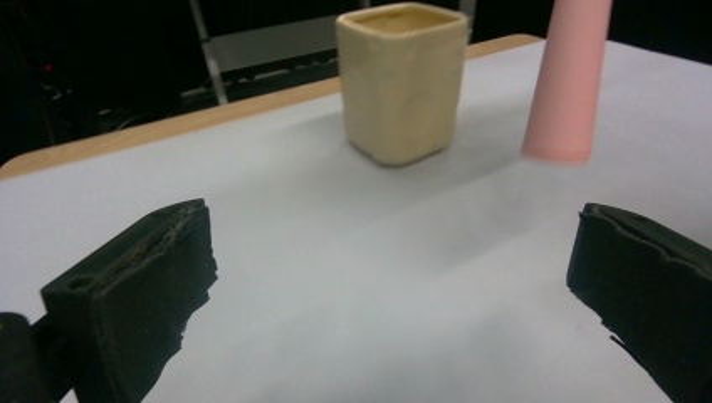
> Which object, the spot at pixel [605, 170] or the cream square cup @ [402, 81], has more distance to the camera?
spot at pixel [605, 170]
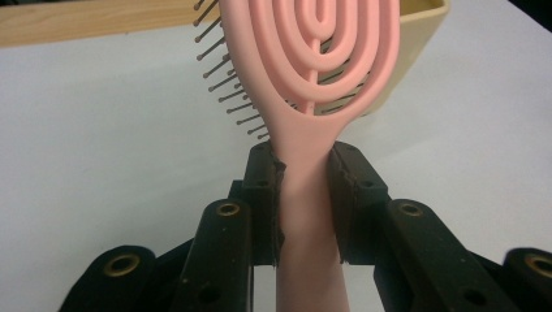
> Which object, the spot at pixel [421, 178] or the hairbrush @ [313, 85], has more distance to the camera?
spot at pixel [421, 178]
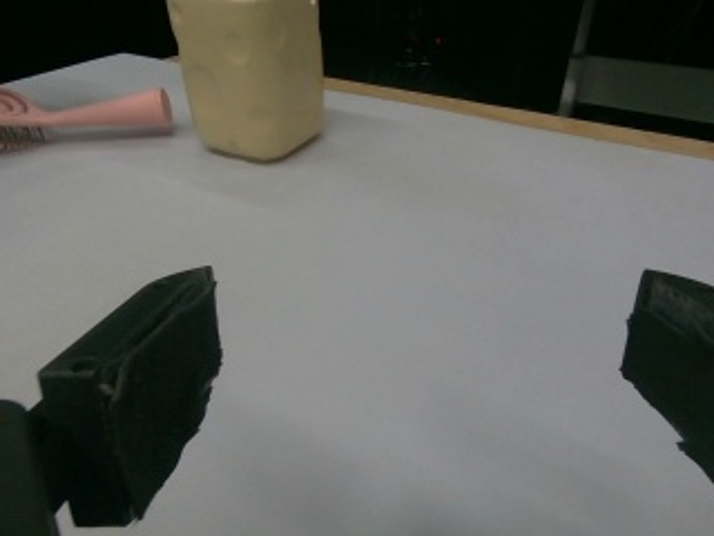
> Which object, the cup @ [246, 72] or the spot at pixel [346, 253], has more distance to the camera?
cup @ [246, 72]
